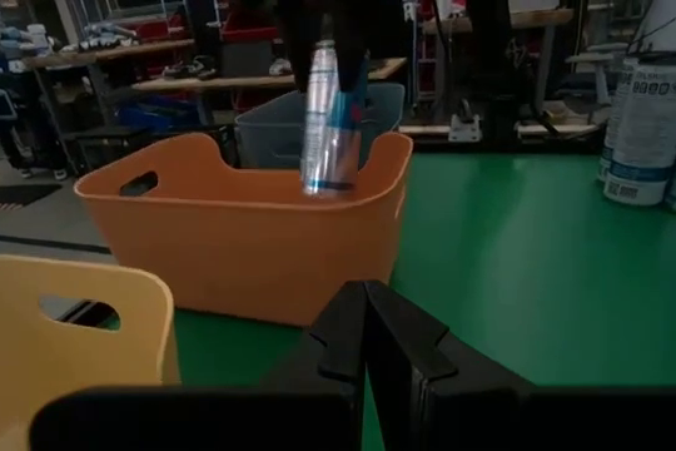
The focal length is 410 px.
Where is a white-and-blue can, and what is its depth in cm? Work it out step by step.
Location: (334, 107)
Opposite edges: (306, 116), (359, 121)
Apparent size = sqrt((359 - 306)^2 + (121 - 116)^2) = 53 px
Real size ≈ 4.3 cm
Depth = focal length * real size / apparent size = 410 * 4.3 / 53 = 33.3 cm
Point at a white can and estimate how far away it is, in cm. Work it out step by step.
Location: (667, 77)
Opposite edges: (626, 203), (675, 57)
Apparent size = sqrt((675 - 626)^2 + (203 - 57)^2) = 154 px
Real size ≈ 15.2 cm
Depth = focal length * real size / apparent size = 410 * 15.2 / 154 = 40.5 cm
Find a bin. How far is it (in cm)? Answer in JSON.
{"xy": [253, 248], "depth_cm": 30.8}
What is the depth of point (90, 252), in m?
2.300
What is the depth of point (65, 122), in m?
3.318
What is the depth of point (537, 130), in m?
0.667
